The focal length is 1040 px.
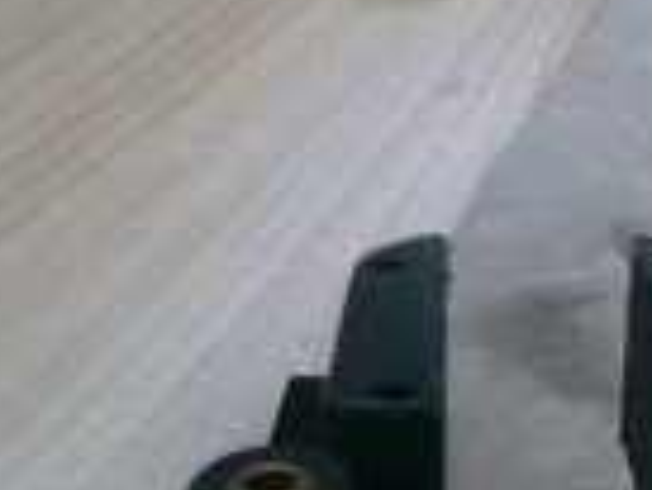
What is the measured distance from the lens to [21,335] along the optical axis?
0.497 feet

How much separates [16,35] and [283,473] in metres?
0.13

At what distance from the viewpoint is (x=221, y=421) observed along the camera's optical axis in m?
0.14

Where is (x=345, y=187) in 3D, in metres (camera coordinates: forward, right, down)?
(0.159, 0.003, -0.009)

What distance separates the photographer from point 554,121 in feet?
0.52

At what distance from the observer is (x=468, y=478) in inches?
5.27

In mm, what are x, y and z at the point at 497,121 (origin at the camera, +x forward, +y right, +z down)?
(164, 28, -20)

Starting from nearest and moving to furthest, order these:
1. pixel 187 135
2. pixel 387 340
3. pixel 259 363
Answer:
pixel 387 340
pixel 259 363
pixel 187 135

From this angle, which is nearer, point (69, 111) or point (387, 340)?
point (387, 340)

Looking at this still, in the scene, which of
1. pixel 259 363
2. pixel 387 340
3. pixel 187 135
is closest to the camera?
pixel 387 340

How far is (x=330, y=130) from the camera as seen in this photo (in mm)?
165

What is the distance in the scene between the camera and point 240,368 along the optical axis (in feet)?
0.48

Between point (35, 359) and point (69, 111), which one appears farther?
point (69, 111)

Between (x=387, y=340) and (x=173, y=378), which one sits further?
(x=173, y=378)

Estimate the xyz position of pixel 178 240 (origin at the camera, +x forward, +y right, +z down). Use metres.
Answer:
(0.157, -0.021, -0.001)

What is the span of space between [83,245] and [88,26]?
43mm

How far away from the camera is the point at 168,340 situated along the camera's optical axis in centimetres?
14.9

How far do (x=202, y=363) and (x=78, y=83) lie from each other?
56 millimetres

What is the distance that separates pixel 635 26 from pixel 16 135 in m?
0.10

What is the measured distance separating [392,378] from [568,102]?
0.306ft

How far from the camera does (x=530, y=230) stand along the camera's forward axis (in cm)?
14.9

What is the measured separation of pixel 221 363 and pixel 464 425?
35mm

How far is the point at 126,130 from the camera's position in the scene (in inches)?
6.62
